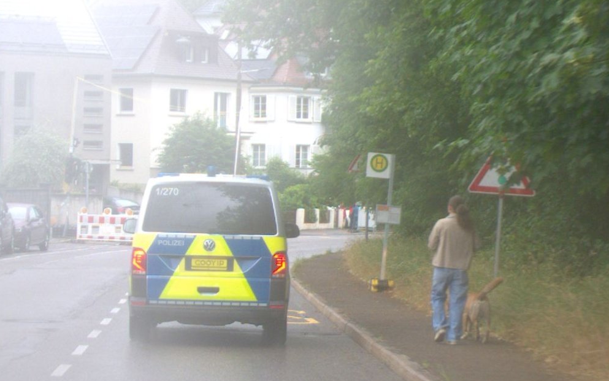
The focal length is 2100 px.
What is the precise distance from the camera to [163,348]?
2331cm

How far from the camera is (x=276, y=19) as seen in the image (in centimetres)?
6140

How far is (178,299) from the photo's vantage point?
23.3 meters

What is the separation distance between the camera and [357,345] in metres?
24.7

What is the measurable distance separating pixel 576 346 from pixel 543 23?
4235mm

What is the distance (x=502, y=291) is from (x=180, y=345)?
5.75 metres

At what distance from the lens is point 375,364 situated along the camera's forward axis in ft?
70.2

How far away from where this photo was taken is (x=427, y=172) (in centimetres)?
4136

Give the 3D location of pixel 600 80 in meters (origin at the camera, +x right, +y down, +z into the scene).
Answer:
(1.89, -0.70, 13.57)

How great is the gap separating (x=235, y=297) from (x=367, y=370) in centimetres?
305

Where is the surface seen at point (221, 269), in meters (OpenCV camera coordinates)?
(-0.91, 0.86, 23.21)

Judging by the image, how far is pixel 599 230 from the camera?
30108 mm

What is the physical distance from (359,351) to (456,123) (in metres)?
12.9

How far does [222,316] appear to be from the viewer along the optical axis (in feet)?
76.0

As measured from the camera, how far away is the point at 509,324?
76.6ft

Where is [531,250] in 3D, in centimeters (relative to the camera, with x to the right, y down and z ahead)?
(325, 85, 3030)
